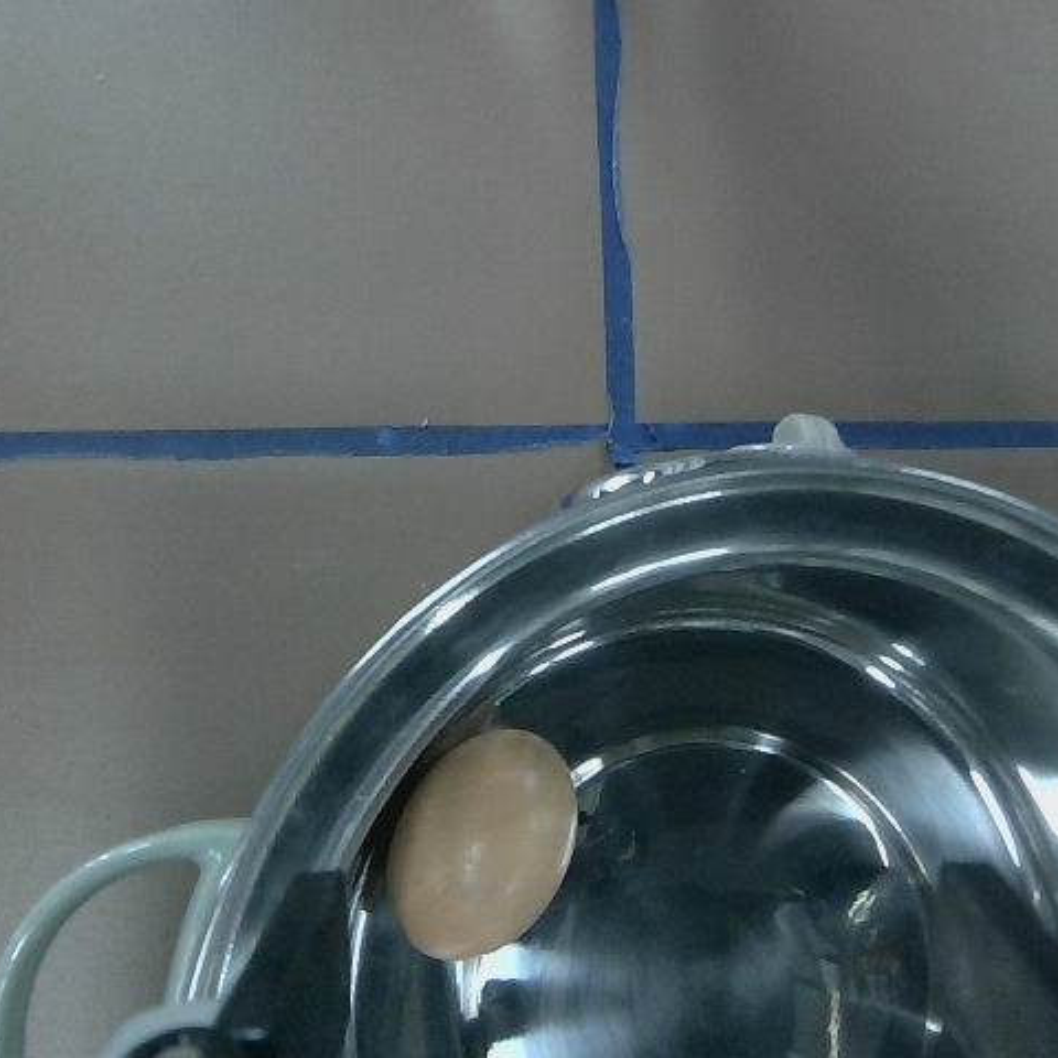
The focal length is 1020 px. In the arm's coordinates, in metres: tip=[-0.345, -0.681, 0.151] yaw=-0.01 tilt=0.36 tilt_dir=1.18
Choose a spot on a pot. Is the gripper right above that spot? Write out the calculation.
Pot: at (907, 754)
Where the gripper would land: (562, 851)
Offset right in the picture ≈ 0.097 m
Offset up in the picture ≈ 0.021 m
Picture right, in the arm's axes = (cos(yaw), sin(yaw)) = (cos(-0.01), sin(-0.01)) = (1.000, -0.010)
Picture up, in the arm's axes = (-sin(yaw), cos(yaw)) = (0.010, 1.000)
Move = offset right × picture right + offset up × picture up = 0.097 × (1.000, -0.010) + 0.021 × (0.010, 1.000) = (0.097, 0.020) m
Goal = tip + move = (-0.345, -0.681) + (0.097, 0.020) = (-0.248, -0.661) m
Length of the move = √(0.097² + 0.020²) = 0.099 m
Lined up (within 0.02 m)? 0.099 ≥ 0.02, so no
